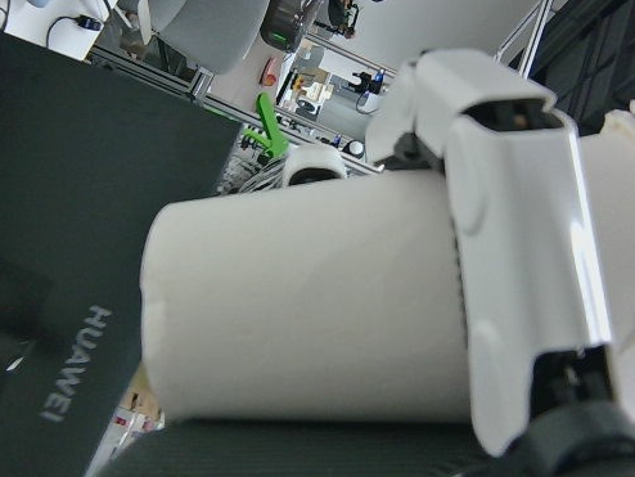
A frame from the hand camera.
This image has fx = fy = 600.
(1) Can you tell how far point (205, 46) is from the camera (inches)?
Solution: About 72.7 in from the camera.
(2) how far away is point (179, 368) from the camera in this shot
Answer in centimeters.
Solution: Depth: 10.8 cm.
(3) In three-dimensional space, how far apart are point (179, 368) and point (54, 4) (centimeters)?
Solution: It comes to 101.2 cm.
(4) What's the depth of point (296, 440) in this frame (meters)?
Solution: Somewhere near 0.104 m.
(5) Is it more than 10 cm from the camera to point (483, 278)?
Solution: no
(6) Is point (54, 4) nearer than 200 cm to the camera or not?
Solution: yes
